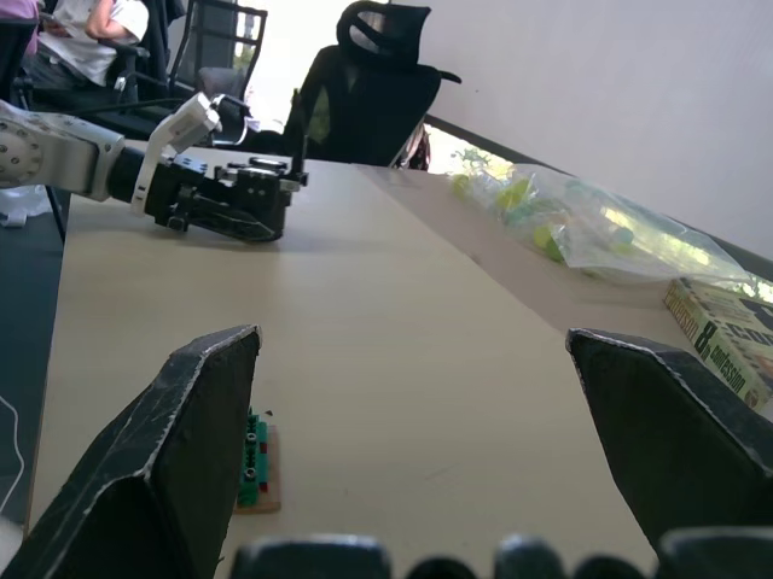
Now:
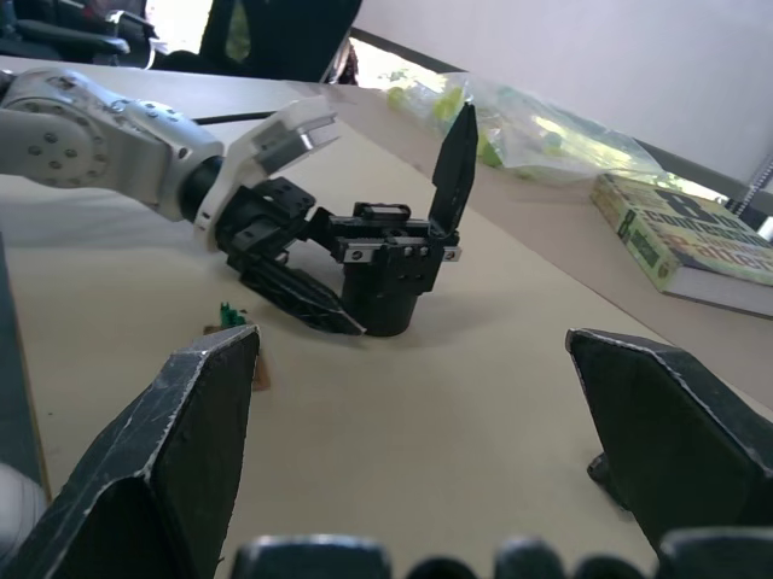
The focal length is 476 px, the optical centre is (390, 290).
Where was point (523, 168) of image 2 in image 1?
[588, 267]
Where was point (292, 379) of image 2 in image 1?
[303, 499]
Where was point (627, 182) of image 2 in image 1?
[706, 289]
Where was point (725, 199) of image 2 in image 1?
out of view
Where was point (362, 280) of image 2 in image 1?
moved
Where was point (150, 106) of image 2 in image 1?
moved
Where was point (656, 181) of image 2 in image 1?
[741, 289]
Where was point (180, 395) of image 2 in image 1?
on the gripper
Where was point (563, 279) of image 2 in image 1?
hidden
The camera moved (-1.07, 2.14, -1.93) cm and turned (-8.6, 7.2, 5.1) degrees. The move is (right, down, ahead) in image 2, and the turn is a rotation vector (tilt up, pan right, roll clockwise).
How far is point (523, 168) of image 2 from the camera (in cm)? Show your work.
Match in image 1: (588, 267)
Lens distortion: small
With the camera's turn undone = (588, 267) rotated by (8.6, -7.2, -5.1) degrees = (518, 182)
Shift in y = 182 − 168 = 14 px
Pixels from centre = 182 − 290 = -108 px
Depth = (focal length × move down − pixels from centre × move ahead) / shift = (476 × 2.14 − (-108) × (-1.93)) / 14 = (1018.64 − 208.44) / 14 = 810.2 / 14 = 57.9 cm
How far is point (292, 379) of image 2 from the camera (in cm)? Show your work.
Match in image 1: (303, 499)
Lens distortion: small
With the camera's turn undone = (303, 499) rotated by (8.6, -7.2, -5.1) degrees = (261, 432)
Shift in y = 432 − 379 = 53 px
Pixels from centre = 432 − 290 = 142 px
Depth = (focal length × move down − pixels from centre × move ahead) / shift = (476 × 2.14 − 142 × (-1.93)) / 53 = (1018.64 − (-274.06)) / 53 = 1292.7 / 53 = 24.4 cm
